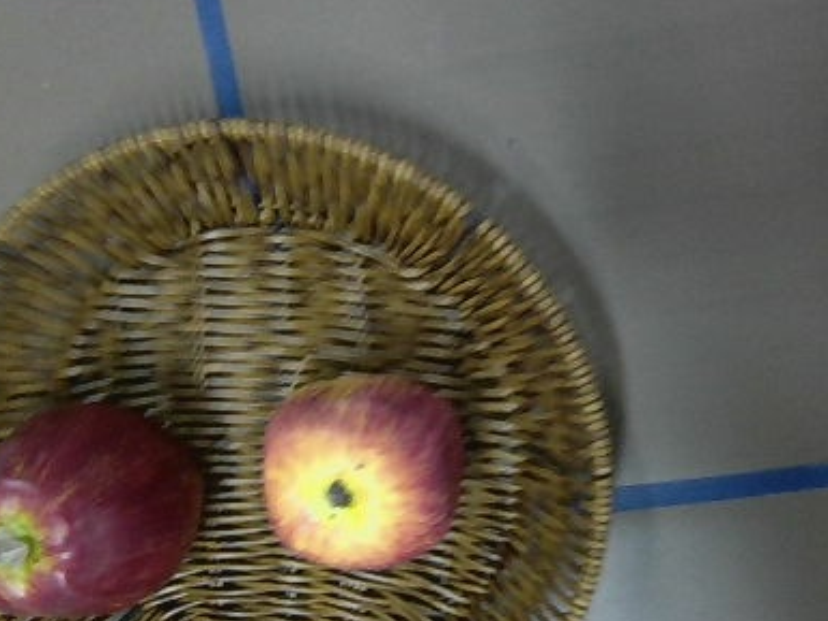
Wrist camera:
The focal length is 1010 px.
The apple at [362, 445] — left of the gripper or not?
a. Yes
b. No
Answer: a
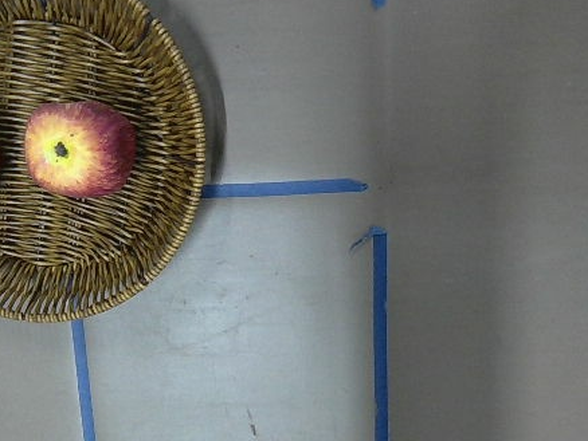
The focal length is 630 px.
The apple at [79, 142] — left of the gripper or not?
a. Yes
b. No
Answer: a
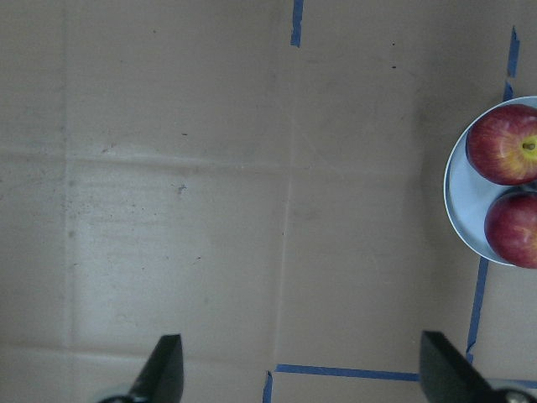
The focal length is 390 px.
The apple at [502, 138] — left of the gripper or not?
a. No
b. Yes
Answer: a
